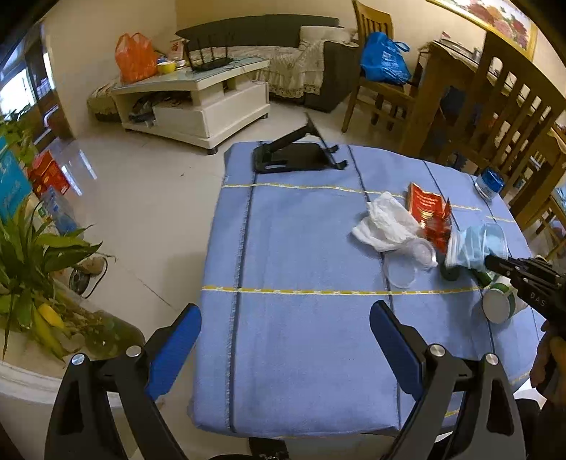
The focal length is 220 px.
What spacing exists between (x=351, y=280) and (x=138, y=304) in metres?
0.751

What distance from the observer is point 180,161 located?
112.1 cm

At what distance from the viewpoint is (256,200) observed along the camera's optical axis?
0.979ft

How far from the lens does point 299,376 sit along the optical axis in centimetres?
17.0

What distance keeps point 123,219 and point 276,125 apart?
1.071 metres

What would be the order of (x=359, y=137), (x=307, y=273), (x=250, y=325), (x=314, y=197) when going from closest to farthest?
(x=250, y=325) → (x=307, y=273) → (x=314, y=197) → (x=359, y=137)

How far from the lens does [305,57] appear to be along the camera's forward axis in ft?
3.957

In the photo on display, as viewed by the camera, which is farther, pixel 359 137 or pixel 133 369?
pixel 359 137

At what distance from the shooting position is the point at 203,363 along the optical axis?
0.175 metres

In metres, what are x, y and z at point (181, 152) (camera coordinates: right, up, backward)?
(-0.600, 0.471, -1.176)

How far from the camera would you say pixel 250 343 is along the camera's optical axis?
0.621 ft

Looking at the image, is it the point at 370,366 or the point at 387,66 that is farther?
the point at 387,66

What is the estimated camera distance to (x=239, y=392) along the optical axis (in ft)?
0.523

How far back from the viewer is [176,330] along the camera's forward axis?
0.079 metres

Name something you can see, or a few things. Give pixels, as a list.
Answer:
- floor [80, 161]

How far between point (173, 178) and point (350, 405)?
1.163 m

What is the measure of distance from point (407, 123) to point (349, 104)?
54.9 cm

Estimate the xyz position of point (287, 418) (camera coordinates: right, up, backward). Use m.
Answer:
(0.004, -0.167, -0.145)
